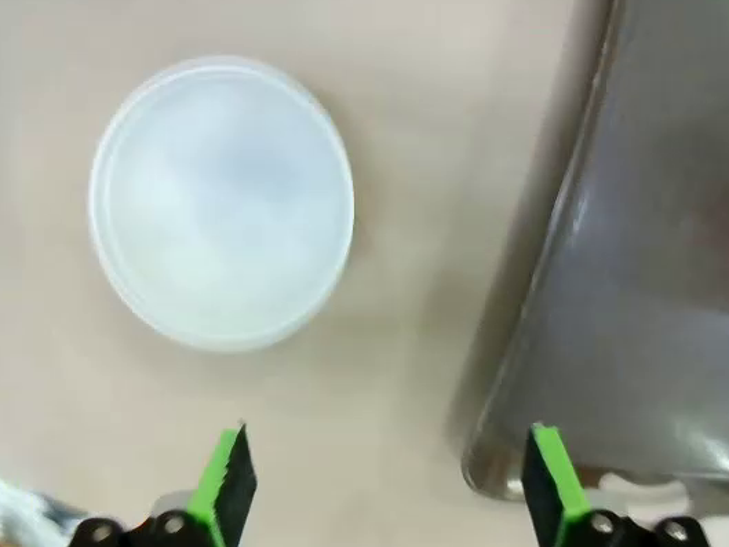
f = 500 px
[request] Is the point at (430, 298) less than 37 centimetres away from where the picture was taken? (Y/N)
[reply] Y
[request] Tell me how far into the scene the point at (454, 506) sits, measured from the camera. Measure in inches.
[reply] 11.4
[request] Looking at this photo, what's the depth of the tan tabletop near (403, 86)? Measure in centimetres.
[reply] 22.4
